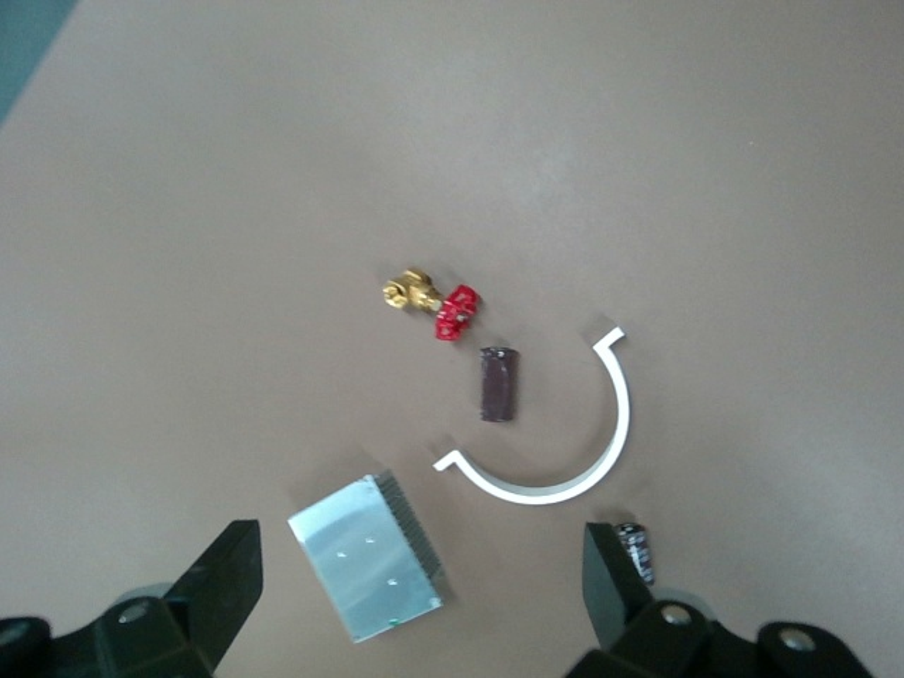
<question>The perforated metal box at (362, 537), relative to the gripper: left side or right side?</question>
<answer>left</answer>
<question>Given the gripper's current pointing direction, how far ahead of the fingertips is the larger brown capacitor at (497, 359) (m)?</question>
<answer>approximately 0.300 metres</answer>
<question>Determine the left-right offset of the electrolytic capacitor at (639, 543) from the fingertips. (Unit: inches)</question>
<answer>right by 6.2 inches</answer>
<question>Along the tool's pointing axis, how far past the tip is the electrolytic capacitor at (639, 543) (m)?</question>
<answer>approximately 0.265 metres</answer>
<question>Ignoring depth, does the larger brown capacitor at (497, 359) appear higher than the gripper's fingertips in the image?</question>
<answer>yes</answer>
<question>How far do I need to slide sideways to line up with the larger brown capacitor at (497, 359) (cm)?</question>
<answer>right by 4.4 centimetres</answer>
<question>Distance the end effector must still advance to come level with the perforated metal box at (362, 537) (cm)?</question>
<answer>approximately 31.4 centimetres</answer>
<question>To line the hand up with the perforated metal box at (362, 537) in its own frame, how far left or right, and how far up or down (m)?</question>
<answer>left by 0.075 metres, then down by 0.138 metres</answer>
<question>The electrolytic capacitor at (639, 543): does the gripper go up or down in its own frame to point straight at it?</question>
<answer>down</answer>
